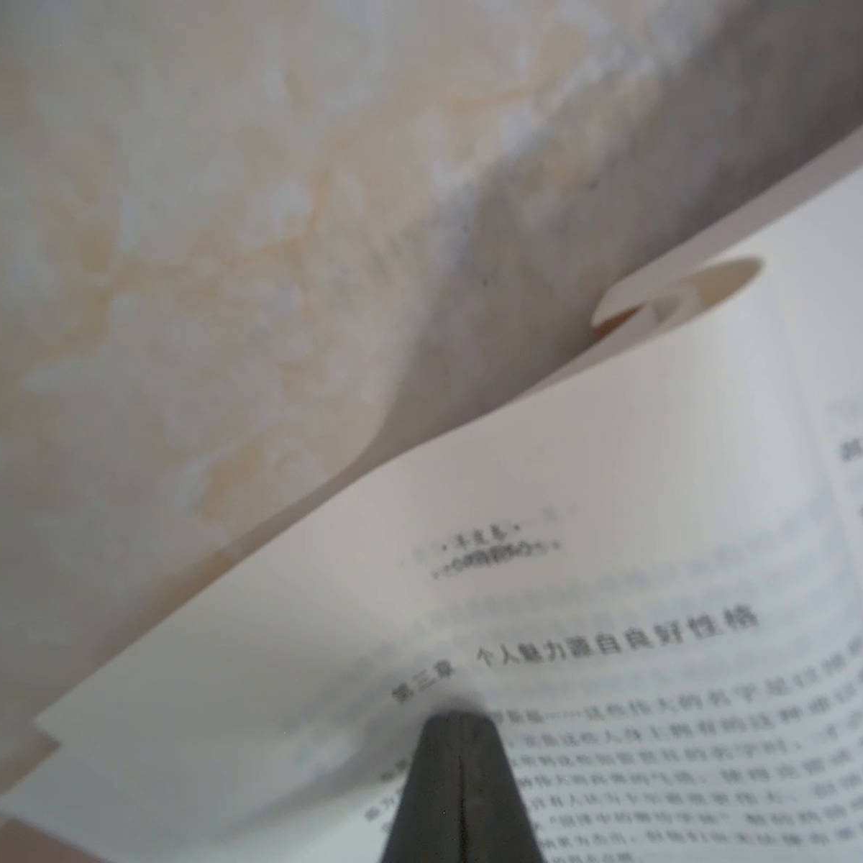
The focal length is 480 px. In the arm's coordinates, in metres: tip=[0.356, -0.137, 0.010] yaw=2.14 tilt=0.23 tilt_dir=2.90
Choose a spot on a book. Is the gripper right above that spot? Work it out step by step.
Book: pixel (756, 567)
Where the gripper would land: (433, 711)
Offset right in the image: about 0.040 m
Offset up in the image: about 0.041 m
Image right, in the arm's axes = (cos(yaw), sin(yaw)) = (cos(2.14), sin(2.14)) = (-0.539, 0.842)
Image up, in the arm's axes = (-sin(yaw), cos(yaw)) = (-0.842, -0.539)
Move = offset right * image right + offset up * image up = 0.040 * (-0.539, 0.842) + 0.041 * (-0.842, -0.539) = (-0.056, 0.012) m
Target = tip + move = (0.356, -0.137) + (-0.056, 0.012) = (0.300, -0.125) m
Length of the move = sqrt((-0.056)^2 + 0.012^2) = 0.057 m
Lined up (within 0.02 m)? 0.057 >= 0.02, so no
